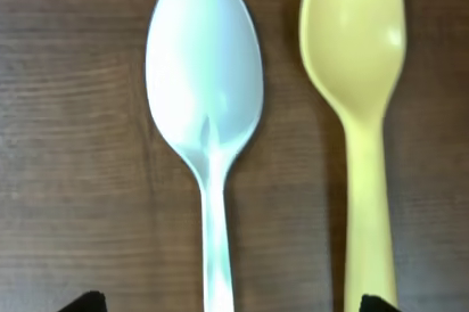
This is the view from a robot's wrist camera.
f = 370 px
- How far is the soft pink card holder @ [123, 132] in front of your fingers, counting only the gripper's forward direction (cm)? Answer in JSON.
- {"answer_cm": null}
- Given the wrist camera frame, should the end effector be moved up or down to point directly at the white spoon @ [207, 97]? Answer in JSON.
- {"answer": "up"}
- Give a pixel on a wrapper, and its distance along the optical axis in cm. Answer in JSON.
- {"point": null, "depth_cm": null}
- Does the yellow spoon @ [355, 40] appear on the left or right relative to the tool tip? Answer in JSON.
- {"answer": "right"}
